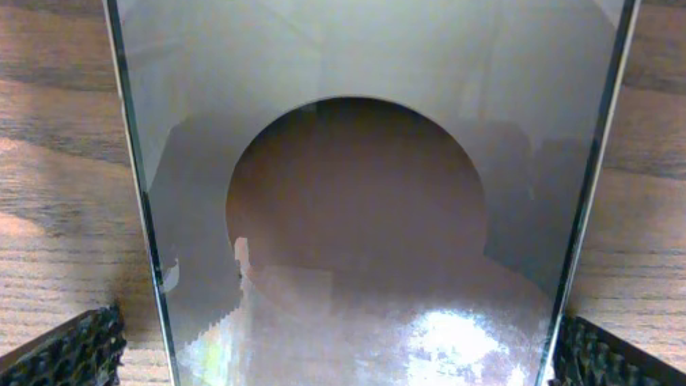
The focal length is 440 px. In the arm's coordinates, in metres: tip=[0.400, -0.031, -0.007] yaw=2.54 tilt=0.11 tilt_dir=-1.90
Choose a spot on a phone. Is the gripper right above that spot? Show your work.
Phone: at (371, 79)
Going straight down, the gripper lands at: (341, 340)
Gap right in the picture ~ 0.005 m
Gap up in the picture ~ 0.056 m
Picture right, in the arm's axes = (cos(yaw), sin(yaw)) = (cos(2.54), sin(2.54)) = (-0.824, 0.566)
Picture up, in the arm's axes = (-sin(yaw), cos(yaw)) = (-0.566, -0.824)
Move = gap right * picture right + gap up * picture up = 0.005 * (-0.824, 0.566) + 0.056 * (-0.566, -0.824) = (-0.036, -0.043) m
New position = tip + move = (0.400, -0.031) + (-0.036, -0.043) = (0.364, -0.074) m
Length of the move = sqrt((-0.036)**2 + (-0.043)**2) = 0.056 m
Lined up (within 0.02 m)? 0.056 >= 0.02, so no
